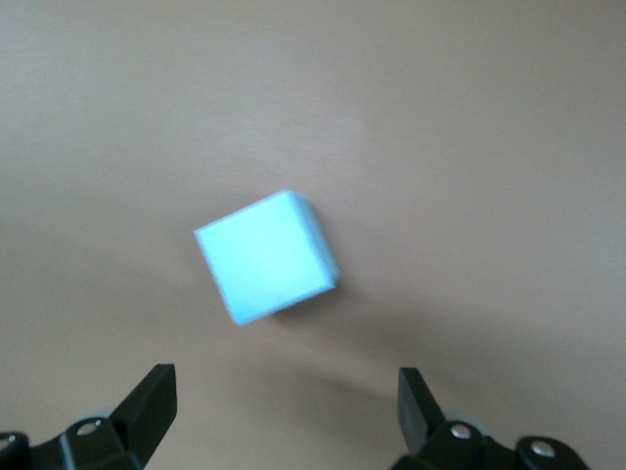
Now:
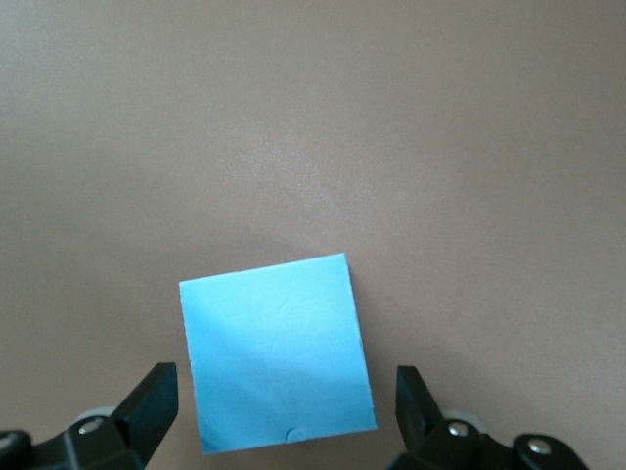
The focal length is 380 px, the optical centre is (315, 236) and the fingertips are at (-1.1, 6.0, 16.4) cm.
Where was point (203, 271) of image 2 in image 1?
[208, 219]
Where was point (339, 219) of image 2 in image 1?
[291, 159]
